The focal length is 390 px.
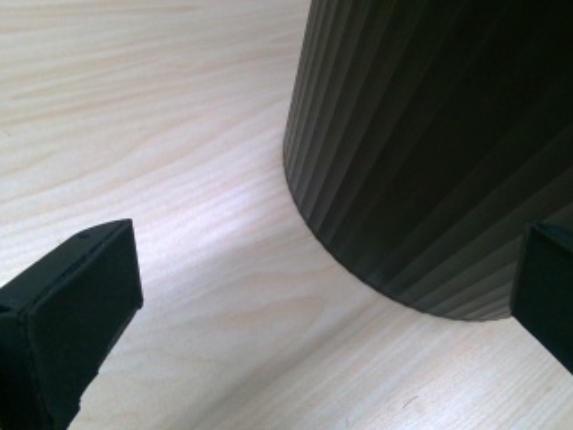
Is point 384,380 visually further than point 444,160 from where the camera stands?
Yes

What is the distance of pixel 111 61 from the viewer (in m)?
0.255

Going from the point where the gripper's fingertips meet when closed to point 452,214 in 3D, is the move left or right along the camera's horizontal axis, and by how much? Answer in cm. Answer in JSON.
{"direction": "right", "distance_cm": 4.9}

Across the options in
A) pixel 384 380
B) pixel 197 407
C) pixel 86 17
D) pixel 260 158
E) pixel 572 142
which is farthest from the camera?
pixel 86 17

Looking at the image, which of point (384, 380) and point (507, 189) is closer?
point (507, 189)

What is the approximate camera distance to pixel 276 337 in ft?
0.587

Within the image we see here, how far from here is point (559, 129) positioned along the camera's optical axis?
3.95 inches

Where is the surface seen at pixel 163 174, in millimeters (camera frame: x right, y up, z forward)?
(-67, 22, 214)

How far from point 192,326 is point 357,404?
8.0 cm

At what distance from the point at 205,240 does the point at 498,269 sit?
0.436 ft

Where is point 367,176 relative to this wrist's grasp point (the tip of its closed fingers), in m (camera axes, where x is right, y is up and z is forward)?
(0.022, 0.023, 0.040)

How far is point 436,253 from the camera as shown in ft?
0.516

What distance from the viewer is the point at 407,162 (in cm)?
13.5

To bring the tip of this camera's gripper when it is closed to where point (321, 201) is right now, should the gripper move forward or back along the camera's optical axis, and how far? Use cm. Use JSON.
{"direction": "forward", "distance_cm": 7.6}

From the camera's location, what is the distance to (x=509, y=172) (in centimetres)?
11.5

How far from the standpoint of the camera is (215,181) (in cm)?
21.9

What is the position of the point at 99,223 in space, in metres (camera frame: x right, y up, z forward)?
(-0.092, -0.004, 0.190)

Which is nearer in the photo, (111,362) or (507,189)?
(507,189)

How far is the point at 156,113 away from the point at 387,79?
0.161m

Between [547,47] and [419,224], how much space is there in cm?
7.5

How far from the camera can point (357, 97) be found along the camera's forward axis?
0.456 ft

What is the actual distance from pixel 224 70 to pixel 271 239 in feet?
0.449

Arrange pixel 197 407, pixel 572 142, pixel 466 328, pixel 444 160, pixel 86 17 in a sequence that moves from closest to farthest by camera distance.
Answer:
pixel 572 142
pixel 444 160
pixel 197 407
pixel 466 328
pixel 86 17

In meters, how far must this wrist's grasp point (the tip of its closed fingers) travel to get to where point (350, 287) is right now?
0.095

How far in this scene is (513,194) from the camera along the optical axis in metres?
0.119

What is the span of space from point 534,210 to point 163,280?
5.93 inches

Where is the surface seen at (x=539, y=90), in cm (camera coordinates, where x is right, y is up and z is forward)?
(6.4, 3.1, 9.6)
